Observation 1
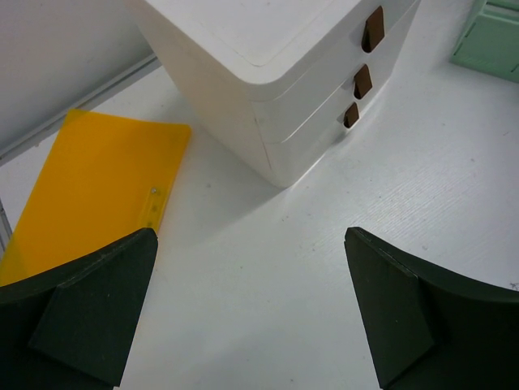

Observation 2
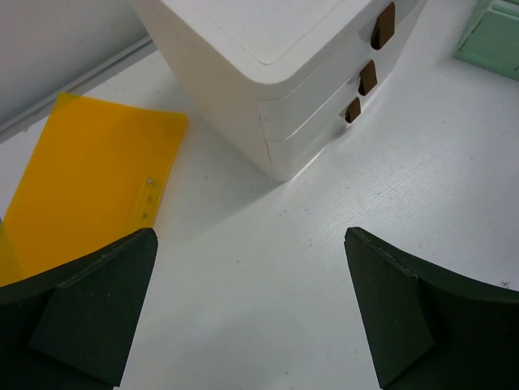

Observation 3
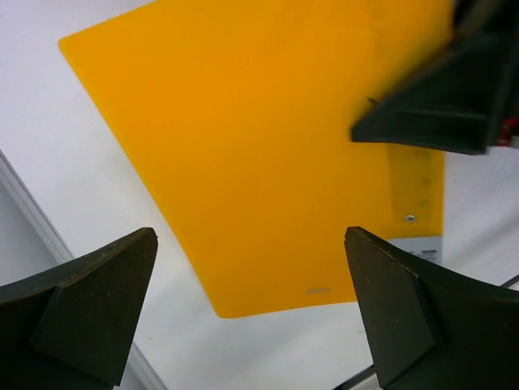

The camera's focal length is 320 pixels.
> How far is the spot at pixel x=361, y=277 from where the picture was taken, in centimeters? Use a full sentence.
In camera coordinates, the spot at pixel x=361, y=277 has a depth of 12.7 cm.
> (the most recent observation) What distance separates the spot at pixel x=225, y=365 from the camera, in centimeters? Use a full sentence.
Measured from the camera, the spot at pixel x=225, y=365 is 37.5 cm away.
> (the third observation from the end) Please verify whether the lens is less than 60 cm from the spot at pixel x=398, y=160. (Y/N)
Y
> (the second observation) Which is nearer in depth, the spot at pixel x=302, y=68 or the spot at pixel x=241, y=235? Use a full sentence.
Between the spot at pixel x=302, y=68 and the spot at pixel x=241, y=235, the one closer to the camera is the spot at pixel x=302, y=68.
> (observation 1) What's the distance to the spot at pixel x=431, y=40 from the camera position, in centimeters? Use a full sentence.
Seen from the camera, the spot at pixel x=431, y=40 lies at a depth of 49.4 cm.
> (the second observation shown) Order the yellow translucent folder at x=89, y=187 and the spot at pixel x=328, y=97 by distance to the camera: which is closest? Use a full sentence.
The nearer to the camera, of the yellow translucent folder at x=89, y=187 and the spot at pixel x=328, y=97, is the spot at pixel x=328, y=97.
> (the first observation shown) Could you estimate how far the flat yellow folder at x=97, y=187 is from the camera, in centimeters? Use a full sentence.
The estimated depth of the flat yellow folder at x=97, y=187 from the camera is 49.3 cm.
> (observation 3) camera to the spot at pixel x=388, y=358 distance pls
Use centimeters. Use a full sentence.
From where the picture was taken, the spot at pixel x=388, y=358 is about 10.2 cm away.
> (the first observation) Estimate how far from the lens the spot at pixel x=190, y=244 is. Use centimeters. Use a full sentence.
Measured from the camera, the spot at pixel x=190, y=244 is 45.3 cm away.
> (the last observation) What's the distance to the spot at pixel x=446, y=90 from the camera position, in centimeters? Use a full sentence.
Looking through the camera, the spot at pixel x=446, y=90 is about 17.2 cm away.
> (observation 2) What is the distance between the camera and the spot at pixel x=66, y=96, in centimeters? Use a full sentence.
Relative to the camera, the spot at pixel x=66, y=96 sits at a depth of 51.7 cm.
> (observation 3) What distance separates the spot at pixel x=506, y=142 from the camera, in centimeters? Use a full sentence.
The spot at pixel x=506, y=142 has a depth from the camera of 17.5 cm.
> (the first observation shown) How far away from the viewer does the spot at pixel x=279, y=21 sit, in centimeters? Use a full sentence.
Looking through the camera, the spot at pixel x=279, y=21 is about 24.5 cm away.
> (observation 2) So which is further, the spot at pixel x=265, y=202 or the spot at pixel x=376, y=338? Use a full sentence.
Of the spot at pixel x=265, y=202 and the spot at pixel x=376, y=338, the camera is farther from the spot at pixel x=265, y=202.
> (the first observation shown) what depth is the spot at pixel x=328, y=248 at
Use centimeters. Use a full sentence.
In camera coordinates, the spot at pixel x=328, y=248 has a depth of 42.8 cm.
